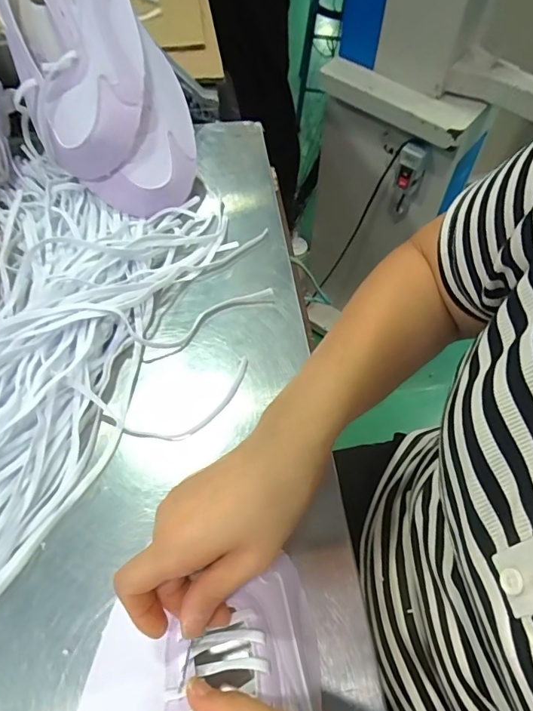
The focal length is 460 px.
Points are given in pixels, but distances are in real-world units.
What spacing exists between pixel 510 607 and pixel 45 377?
0.347m

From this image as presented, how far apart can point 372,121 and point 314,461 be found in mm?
830

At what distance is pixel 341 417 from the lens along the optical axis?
0.864 feet

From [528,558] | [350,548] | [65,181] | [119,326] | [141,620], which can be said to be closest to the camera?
[528,558]

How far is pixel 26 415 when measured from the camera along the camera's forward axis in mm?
352

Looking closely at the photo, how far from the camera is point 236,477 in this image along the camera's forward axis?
238 mm

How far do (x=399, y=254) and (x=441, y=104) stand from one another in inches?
25.40

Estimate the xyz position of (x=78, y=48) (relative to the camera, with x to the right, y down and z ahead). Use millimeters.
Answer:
(-165, -264, 456)

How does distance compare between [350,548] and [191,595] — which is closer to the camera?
[191,595]

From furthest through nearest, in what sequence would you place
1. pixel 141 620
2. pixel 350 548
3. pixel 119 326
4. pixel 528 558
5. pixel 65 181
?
1. pixel 65 181
2. pixel 119 326
3. pixel 350 548
4. pixel 141 620
5. pixel 528 558

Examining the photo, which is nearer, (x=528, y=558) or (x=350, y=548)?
(x=528, y=558)

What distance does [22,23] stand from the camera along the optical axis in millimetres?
486

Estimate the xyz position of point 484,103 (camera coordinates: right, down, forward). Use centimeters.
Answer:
(37.7, -42.1, 83.4)

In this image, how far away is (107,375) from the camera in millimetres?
403

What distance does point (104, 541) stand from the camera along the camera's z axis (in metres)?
0.336

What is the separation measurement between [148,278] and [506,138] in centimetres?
124.1

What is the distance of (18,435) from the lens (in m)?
0.359

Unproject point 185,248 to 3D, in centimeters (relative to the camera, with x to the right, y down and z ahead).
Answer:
(-8.0, -10.1, 48.4)

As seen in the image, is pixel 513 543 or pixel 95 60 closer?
pixel 513 543

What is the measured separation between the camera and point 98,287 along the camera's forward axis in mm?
413

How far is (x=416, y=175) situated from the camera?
89.3 cm

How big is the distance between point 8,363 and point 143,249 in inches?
6.34

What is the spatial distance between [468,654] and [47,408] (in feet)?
1.117
